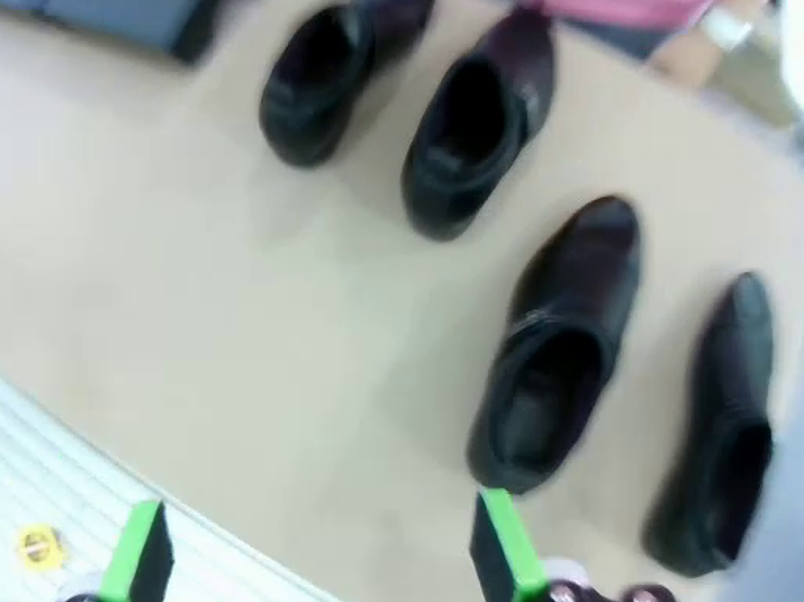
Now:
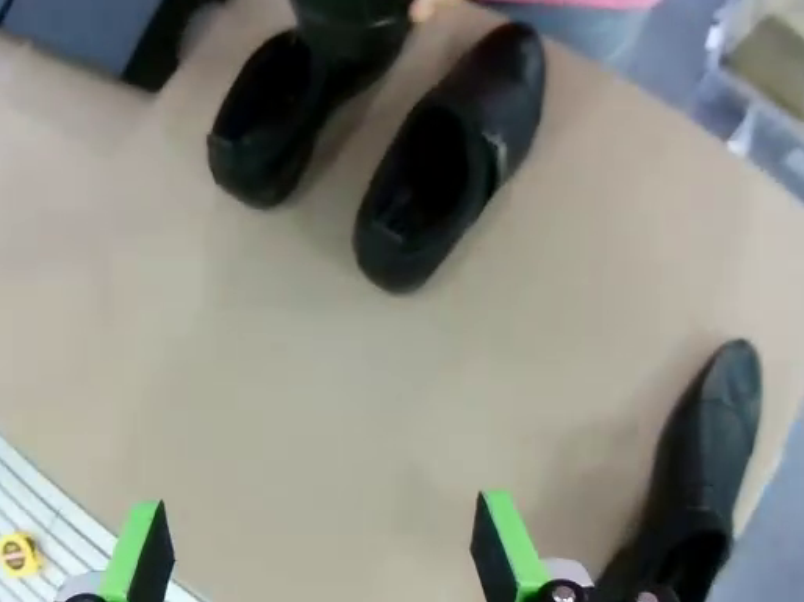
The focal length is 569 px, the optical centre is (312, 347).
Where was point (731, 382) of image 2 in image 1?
[745, 306]
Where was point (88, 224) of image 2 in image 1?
[131, 190]
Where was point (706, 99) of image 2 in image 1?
hidden
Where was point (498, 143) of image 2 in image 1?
[527, 97]
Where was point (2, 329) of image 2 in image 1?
[38, 295]
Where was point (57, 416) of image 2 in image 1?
[98, 377]
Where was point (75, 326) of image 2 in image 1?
[119, 286]
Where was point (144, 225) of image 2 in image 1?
[189, 188]
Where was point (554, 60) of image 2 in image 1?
[562, 39]
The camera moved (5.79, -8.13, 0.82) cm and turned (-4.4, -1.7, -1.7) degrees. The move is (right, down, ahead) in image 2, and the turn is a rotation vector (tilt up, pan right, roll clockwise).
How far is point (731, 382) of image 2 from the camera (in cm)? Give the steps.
Same point in image 1: (745, 306)
Lens distortion: too large to triangulate
Depth by eye ≈ 36.3 cm
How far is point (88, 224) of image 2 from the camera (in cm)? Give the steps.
Same point in image 1: (131, 190)
Lens distortion: too large to triangulate
Depth by eye ≈ 51.0 cm
